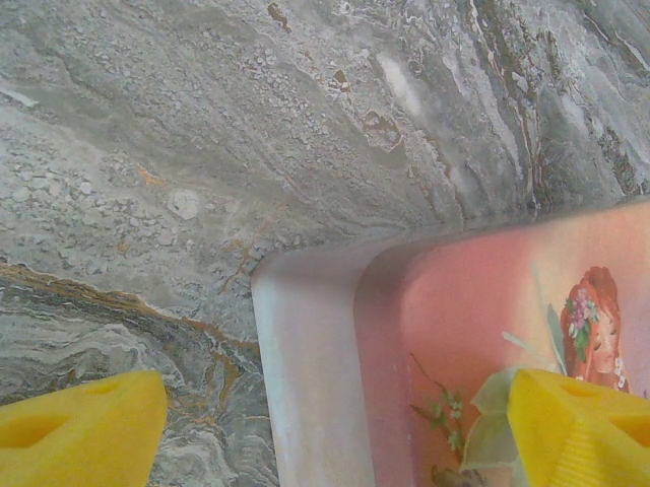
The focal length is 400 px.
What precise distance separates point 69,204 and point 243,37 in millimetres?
85

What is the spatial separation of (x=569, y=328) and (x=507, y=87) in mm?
173

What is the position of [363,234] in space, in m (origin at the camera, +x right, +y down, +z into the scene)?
(0.015, -0.004, 0.175)

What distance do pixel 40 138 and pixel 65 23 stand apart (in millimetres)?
36

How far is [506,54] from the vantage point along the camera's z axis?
23.0 centimetres

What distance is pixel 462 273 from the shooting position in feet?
0.279

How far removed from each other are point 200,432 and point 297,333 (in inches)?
2.29

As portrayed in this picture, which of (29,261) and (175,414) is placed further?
(175,414)

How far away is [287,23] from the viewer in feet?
0.515

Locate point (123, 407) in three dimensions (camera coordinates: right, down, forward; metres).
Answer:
(-0.040, 0.032, 0.076)

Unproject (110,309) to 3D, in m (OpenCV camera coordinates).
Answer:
(-0.069, 0.021, 0.124)

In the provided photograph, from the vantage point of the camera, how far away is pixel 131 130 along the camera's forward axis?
128 millimetres

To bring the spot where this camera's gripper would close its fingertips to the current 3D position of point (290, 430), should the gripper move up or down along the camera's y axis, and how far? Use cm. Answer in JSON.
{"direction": "down", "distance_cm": 2.6}

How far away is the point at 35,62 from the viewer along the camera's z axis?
0.115 m

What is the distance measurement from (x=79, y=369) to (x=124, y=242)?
0.041m

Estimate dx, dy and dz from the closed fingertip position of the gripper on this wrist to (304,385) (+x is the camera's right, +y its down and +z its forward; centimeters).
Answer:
(-0.9, 0.6, 2.4)

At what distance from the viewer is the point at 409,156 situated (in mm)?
190

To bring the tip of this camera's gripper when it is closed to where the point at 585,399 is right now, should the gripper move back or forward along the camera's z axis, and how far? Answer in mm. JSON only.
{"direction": "back", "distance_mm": 18}

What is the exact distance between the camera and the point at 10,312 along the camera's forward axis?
0.365 ft

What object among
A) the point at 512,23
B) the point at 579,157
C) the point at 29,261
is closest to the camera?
the point at 29,261

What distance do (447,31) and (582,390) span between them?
0.188m

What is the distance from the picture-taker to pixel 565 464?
2.84 inches

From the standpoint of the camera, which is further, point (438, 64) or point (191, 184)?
point (438, 64)

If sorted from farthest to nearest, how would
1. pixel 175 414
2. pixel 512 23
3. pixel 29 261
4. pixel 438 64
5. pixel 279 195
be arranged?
pixel 512 23 → pixel 438 64 → pixel 279 195 → pixel 175 414 → pixel 29 261

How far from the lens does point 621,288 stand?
12.1cm

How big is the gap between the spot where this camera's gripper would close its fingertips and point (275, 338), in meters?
0.042

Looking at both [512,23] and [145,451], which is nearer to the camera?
[145,451]
